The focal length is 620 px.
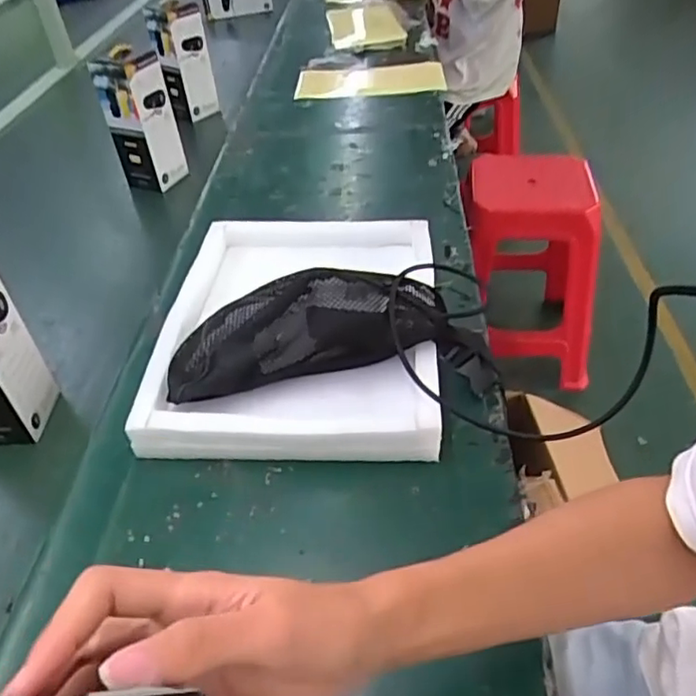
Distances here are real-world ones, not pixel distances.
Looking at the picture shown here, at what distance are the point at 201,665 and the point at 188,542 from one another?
29.7 centimetres

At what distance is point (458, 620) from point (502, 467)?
25.0cm

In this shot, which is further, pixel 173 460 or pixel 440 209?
pixel 440 209

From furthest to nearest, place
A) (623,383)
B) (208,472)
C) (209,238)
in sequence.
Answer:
(623,383), (209,238), (208,472)

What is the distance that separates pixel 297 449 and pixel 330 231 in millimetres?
333

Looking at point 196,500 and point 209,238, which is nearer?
point 196,500

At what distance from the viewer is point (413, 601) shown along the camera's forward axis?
0.31 m

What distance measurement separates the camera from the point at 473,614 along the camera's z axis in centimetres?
32.6

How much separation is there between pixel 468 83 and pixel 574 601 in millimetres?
1840

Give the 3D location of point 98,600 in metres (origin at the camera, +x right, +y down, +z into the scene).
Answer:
(-0.102, 0.103, 0.253)

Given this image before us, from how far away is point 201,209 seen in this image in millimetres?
953

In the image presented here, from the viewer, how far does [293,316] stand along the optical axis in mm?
594

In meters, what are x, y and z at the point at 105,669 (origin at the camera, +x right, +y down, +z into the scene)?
(-0.089, 0.119, 0.228)

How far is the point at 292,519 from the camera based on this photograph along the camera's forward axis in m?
0.53

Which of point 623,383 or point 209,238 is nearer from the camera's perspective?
point 209,238

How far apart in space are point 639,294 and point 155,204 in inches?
81.02

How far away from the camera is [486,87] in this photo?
1975mm

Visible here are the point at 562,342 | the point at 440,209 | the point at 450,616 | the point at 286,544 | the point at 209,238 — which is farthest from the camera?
the point at 562,342

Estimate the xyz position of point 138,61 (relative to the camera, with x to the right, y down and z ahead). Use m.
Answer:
(-0.327, -0.446, 0.963)

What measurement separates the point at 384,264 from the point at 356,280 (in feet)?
0.78

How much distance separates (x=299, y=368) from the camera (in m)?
0.61

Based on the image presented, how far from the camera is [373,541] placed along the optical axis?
20.45 inches

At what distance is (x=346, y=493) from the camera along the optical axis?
1.791ft
